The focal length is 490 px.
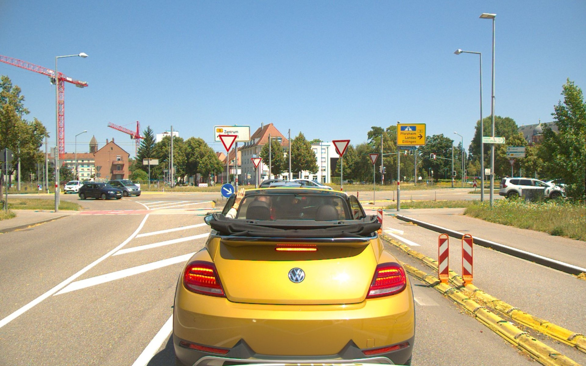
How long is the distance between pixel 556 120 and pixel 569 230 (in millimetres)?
13366

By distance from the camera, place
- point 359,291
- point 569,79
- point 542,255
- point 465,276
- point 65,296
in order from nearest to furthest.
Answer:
point 359,291 → point 65,296 → point 465,276 → point 542,255 → point 569,79

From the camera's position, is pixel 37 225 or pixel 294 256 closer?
pixel 294 256

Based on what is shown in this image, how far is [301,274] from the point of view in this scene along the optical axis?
3.25 metres

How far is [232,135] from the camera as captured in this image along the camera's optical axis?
2129 cm

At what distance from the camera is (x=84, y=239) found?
13.9 meters

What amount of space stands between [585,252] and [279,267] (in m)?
8.87

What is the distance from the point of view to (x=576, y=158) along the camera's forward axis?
23379 millimetres

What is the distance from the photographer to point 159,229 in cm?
1606

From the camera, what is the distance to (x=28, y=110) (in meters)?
36.3

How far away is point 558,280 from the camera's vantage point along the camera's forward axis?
26.1 feet

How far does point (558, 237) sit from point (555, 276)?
4739 millimetres

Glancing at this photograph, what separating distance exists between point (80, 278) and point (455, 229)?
11.0 m

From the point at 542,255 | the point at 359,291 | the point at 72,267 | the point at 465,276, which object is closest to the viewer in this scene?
the point at 359,291

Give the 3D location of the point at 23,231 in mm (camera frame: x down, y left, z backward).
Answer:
(1744, 9802, -17614)

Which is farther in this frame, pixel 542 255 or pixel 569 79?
pixel 569 79

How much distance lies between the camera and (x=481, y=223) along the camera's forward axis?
54.4 feet

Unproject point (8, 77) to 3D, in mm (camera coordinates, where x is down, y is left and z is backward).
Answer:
(-7112, 21005, -35793)

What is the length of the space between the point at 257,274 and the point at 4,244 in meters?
12.8

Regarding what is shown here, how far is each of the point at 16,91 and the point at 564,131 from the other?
3576 cm

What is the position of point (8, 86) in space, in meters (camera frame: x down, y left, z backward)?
(-6.46, 21.01, -35.81)

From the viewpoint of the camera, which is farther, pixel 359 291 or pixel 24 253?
pixel 24 253

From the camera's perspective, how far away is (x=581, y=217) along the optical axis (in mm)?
15296
